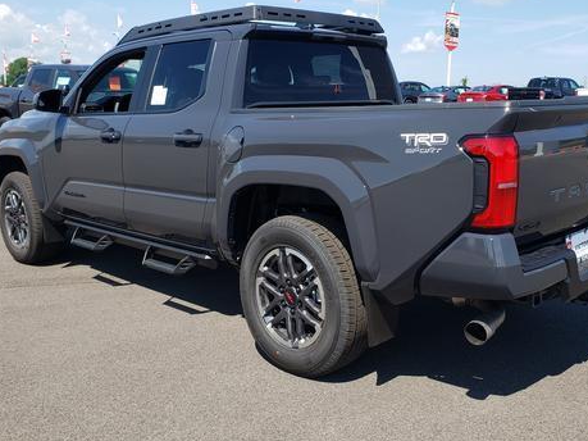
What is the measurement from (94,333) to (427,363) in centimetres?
210

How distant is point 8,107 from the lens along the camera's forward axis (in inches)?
637

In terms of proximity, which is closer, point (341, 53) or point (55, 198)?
point (341, 53)

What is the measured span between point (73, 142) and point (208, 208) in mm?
1723

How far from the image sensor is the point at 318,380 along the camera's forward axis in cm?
357

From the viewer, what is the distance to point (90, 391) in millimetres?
3437

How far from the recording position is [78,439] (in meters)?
2.98

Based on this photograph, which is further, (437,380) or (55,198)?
(55,198)

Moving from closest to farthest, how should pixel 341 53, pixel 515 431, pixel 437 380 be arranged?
1. pixel 515 431
2. pixel 437 380
3. pixel 341 53

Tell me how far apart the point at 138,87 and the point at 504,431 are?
320 cm

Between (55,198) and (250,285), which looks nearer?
(250,285)

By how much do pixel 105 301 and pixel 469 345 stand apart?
8.61 feet

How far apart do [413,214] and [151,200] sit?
2.09 metres

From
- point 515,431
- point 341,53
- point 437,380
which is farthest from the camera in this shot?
point 341,53

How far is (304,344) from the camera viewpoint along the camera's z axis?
3.57 meters

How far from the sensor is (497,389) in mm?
3419

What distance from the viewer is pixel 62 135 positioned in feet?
17.2

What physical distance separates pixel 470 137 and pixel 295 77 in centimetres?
173

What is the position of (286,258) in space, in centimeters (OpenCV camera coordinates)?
(-4, 21, 361)

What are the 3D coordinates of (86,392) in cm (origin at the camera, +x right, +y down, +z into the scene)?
(-106, 87, 342)

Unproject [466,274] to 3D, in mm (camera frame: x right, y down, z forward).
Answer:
(758, 238, 2852)

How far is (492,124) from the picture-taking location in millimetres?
2691

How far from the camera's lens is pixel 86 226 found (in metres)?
5.19
